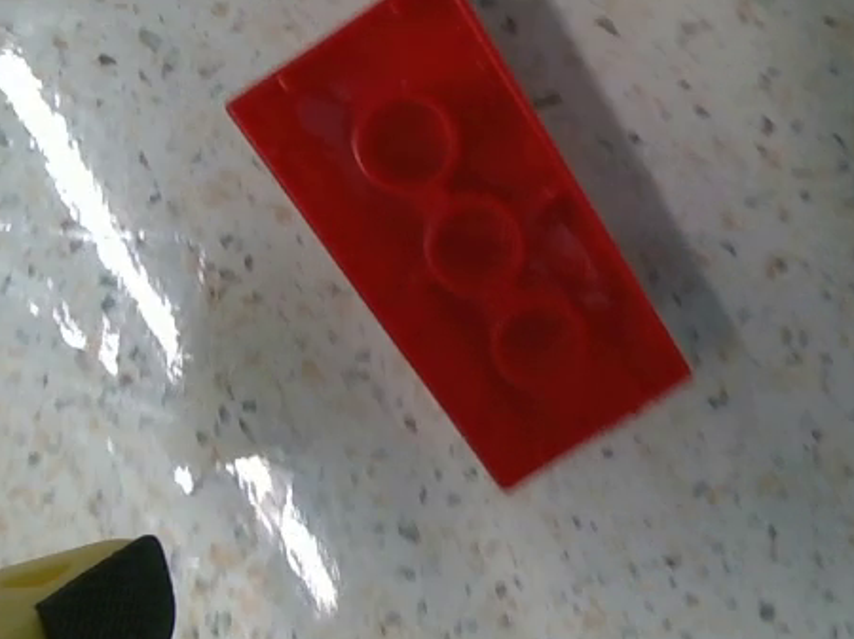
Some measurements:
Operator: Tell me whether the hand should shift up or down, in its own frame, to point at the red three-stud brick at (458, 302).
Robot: The gripper should go up.
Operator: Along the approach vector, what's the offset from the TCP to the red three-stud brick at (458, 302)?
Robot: Estimated 2.1 centimetres.
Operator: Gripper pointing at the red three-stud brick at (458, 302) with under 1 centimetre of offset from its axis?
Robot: nope
